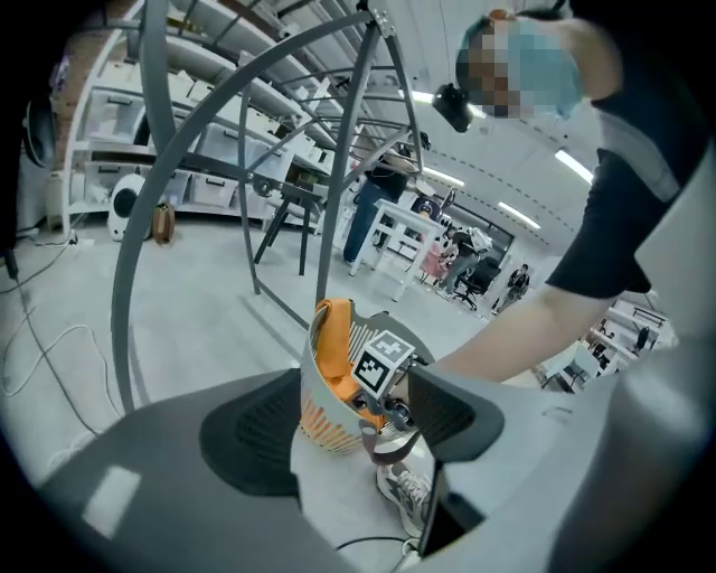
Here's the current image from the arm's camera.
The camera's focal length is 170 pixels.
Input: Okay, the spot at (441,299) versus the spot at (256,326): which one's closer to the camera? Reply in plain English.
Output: It looks like the spot at (256,326) is nearer.
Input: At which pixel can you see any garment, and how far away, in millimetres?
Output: (332,336), 429mm
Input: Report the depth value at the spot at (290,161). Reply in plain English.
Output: 1594mm or so.
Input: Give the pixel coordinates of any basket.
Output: (319,424)
